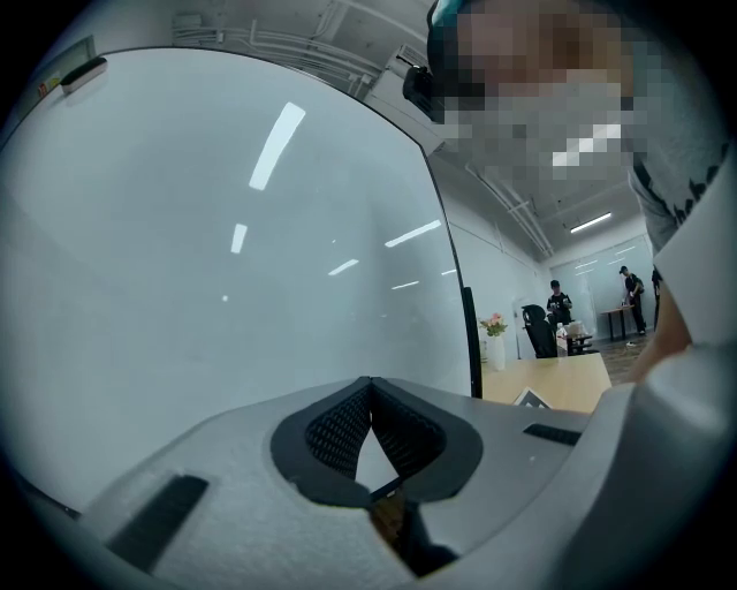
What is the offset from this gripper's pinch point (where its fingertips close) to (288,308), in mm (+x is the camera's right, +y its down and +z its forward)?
(-82, -37, 50)

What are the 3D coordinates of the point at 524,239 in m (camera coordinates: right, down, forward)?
(3.931, -1.288, 3.337)

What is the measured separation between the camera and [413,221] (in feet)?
1.099

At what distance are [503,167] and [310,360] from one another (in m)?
3.877

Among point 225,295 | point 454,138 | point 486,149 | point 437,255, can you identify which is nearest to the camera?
point 225,295

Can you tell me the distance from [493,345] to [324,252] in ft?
3.767

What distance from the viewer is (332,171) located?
0.236 m

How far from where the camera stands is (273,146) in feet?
0.601

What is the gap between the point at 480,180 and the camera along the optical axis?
1727mm

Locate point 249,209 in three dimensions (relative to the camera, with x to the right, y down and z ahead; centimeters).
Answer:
(-12.2, -8.6, 15.4)

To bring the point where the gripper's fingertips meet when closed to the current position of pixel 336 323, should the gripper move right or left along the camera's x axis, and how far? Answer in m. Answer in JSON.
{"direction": "left", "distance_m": 0.039}

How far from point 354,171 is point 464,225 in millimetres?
2086

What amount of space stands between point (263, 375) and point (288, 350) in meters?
0.031

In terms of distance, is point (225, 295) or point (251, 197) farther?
point (251, 197)

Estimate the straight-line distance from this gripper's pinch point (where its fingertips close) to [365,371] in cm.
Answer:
9.2

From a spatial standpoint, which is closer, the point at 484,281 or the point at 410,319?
the point at 410,319

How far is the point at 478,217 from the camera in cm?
213.1

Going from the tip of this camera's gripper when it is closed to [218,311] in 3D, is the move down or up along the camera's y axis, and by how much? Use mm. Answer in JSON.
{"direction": "up", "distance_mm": 36}

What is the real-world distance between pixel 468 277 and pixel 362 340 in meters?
1.776

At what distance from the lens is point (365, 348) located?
0.656 feet

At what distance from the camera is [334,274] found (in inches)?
7.82

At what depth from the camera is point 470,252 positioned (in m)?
1.759

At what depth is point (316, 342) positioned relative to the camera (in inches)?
6.59

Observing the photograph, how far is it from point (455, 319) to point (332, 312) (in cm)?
27.7

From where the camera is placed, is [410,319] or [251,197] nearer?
[251,197]

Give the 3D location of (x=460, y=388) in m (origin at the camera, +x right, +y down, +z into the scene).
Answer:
(0.192, 0.199, 0.303)

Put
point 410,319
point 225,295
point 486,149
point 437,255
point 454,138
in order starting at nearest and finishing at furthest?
point 225,295 → point 410,319 → point 437,255 → point 454,138 → point 486,149
